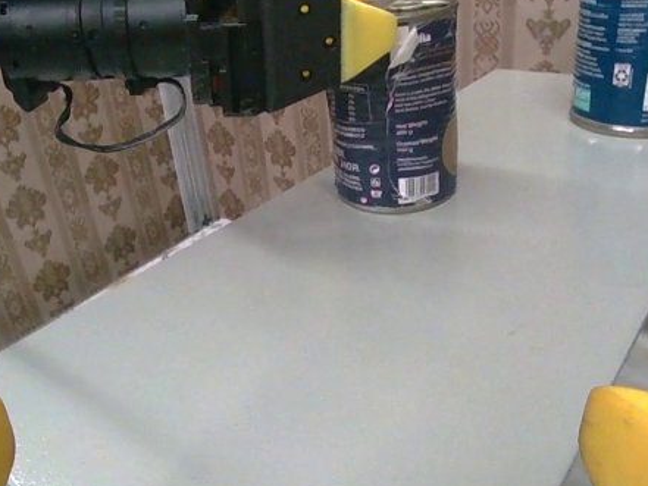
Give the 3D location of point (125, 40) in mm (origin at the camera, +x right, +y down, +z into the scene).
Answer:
(-97, -99, 268)

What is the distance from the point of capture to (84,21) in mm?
264

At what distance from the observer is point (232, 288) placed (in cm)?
27.2

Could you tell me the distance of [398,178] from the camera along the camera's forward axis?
1.032 ft

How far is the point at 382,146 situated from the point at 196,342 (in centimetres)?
14.3

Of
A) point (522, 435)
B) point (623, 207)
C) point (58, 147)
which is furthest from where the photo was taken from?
point (58, 147)

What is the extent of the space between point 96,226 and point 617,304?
0.91m

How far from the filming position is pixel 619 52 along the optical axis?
36.6 cm

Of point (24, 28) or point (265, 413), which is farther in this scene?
point (24, 28)

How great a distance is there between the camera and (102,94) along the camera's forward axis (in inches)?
36.49

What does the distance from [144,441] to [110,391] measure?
32 mm

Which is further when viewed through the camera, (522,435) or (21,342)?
(21,342)

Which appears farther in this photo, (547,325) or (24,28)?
(24,28)

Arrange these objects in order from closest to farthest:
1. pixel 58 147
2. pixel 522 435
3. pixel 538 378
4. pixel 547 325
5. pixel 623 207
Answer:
pixel 522 435, pixel 538 378, pixel 547 325, pixel 623 207, pixel 58 147

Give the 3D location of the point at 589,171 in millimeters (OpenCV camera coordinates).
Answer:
(159, -44, 350)

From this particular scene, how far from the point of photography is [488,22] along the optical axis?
680 millimetres

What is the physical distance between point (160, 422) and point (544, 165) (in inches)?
10.81

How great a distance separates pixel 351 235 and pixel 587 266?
0.11m

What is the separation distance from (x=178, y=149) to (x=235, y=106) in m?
0.86

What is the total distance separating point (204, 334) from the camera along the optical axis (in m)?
0.24

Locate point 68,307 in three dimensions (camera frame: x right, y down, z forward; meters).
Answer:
(-0.443, 0.112, 0.975)

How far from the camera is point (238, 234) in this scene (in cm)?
31.9

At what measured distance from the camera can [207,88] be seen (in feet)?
0.86
